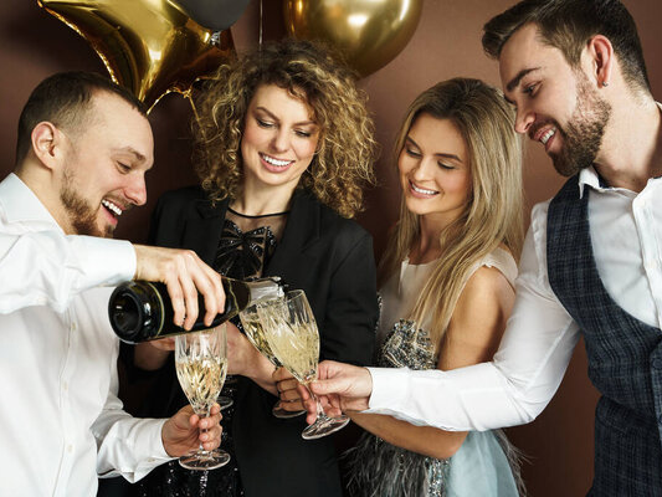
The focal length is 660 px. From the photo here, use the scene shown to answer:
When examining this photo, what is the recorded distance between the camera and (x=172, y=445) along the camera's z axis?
1.52 m

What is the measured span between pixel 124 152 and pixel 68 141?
13 cm

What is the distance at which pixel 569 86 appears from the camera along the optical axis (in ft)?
5.05

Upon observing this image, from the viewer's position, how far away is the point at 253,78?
2.05 m

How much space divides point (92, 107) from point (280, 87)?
0.61 metres

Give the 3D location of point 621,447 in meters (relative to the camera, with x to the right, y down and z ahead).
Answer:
(0.66, 0.45, 1.50)

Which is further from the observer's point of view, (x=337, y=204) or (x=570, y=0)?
(x=337, y=204)

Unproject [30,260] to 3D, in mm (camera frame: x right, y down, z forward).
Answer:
(-459, 18, 1005)

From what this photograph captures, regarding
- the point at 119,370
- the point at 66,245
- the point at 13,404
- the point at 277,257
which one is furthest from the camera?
the point at 119,370

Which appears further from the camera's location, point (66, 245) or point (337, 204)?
point (337, 204)

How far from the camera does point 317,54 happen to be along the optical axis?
6.53 feet

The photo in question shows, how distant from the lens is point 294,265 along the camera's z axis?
1890 mm

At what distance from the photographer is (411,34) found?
6.97 feet

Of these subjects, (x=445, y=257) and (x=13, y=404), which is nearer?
(x=13, y=404)

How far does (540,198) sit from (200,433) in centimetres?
167

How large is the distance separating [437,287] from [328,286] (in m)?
0.33

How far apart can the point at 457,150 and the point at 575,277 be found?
25.9 inches

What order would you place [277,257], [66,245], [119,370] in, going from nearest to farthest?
[66,245], [277,257], [119,370]

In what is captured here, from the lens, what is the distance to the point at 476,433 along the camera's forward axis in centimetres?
197

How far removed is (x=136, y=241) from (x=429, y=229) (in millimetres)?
995

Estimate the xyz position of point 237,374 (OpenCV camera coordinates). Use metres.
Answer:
(-0.26, 0.35, 1.83)

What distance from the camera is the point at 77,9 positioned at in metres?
1.69

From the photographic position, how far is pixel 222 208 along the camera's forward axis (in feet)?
6.59
